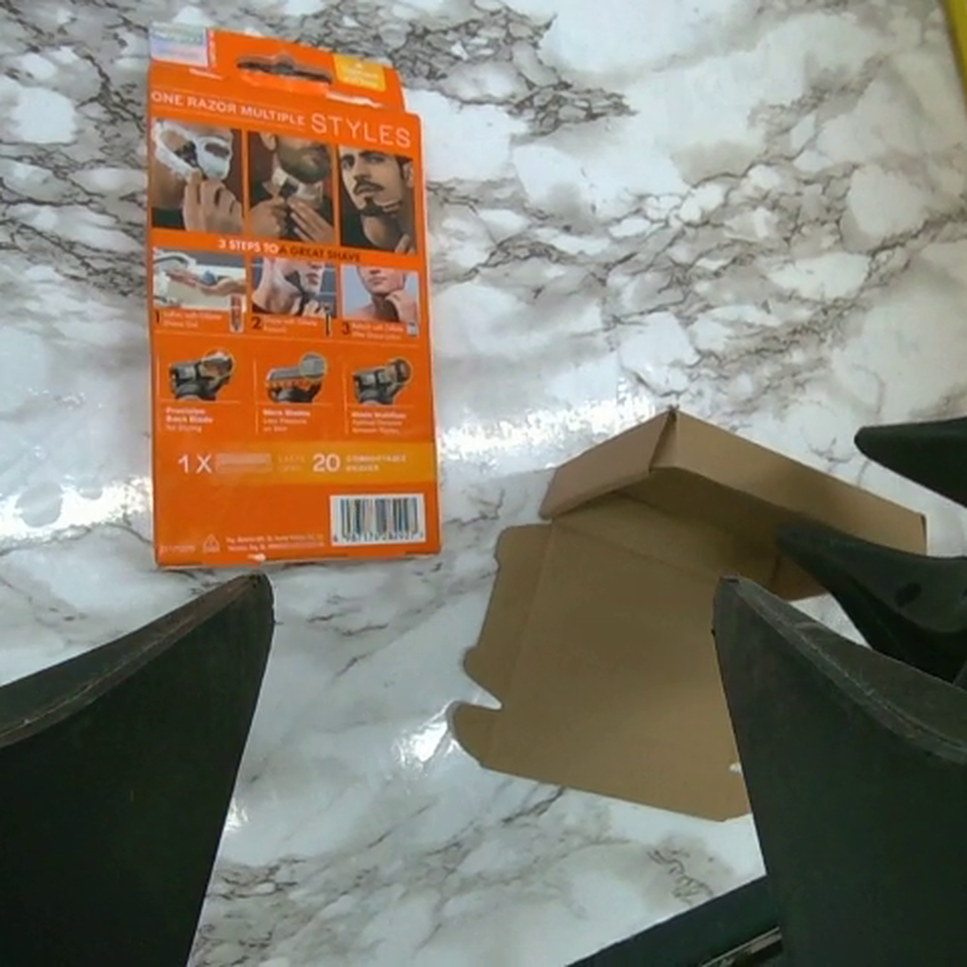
> Does the orange printed razor box located at (287, 240) stretch wider than 6.3 centimetres?
(a) Yes (b) No
(a)
> Quick one: depth of the partly brown cardboard box located at (591, 655)?
(a) 153.7 centimetres (b) 16.4 centimetres (c) 72.9 centimetres (d) 34.6 centimetres
(d)
